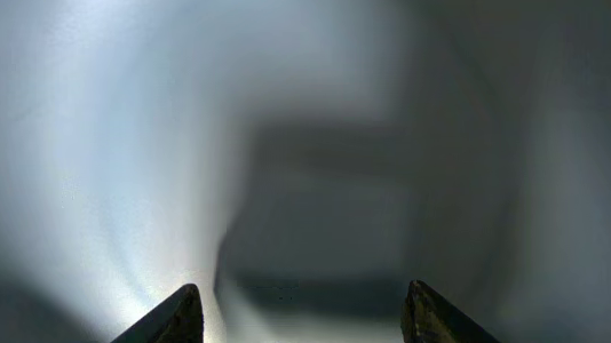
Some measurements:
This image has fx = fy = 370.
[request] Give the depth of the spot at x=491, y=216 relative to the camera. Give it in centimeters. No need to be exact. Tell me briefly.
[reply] 11 cm, roughly.
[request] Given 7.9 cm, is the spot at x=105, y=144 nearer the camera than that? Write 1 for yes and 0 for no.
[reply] 0
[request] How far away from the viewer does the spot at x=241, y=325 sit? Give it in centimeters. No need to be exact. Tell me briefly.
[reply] 11 cm or so.
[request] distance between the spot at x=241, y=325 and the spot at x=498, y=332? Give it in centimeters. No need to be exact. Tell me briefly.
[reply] ~7 cm
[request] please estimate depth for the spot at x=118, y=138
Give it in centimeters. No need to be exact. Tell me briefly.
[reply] Approximately 11 cm.
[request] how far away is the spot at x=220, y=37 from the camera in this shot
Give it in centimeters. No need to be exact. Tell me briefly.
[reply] About 11 cm from the camera.
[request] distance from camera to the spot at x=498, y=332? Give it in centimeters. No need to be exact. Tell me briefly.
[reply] 11 cm or so.
